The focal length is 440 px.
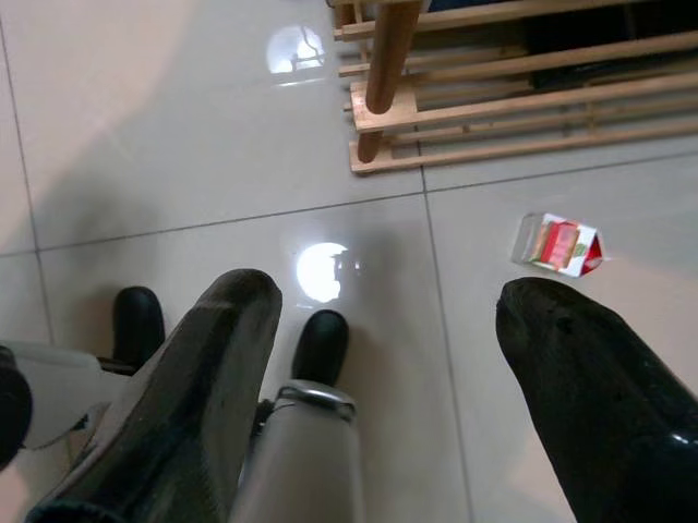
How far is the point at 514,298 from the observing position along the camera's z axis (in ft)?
0.31

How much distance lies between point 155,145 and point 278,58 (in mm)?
226

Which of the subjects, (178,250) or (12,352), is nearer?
(12,352)

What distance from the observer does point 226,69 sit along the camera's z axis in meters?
0.64

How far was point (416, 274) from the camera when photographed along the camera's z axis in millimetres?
642

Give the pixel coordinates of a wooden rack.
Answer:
[436,109]

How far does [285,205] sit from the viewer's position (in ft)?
2.11

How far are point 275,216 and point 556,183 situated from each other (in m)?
0.42

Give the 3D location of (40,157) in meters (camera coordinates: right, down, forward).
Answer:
(-0.468, -0.162, 0.647)

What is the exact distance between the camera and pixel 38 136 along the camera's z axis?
2.121 feet

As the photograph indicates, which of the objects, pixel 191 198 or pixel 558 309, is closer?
pixel 558 309

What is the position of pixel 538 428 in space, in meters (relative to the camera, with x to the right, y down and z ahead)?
(0.038, 0.034, 0.088)

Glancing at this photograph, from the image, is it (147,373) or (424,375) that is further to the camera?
(424,375)

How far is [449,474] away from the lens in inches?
25.33

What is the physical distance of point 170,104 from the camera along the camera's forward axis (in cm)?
64.1

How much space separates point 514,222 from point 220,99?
474 mm

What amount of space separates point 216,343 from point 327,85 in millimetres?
633

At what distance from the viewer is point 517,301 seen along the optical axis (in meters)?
0.09
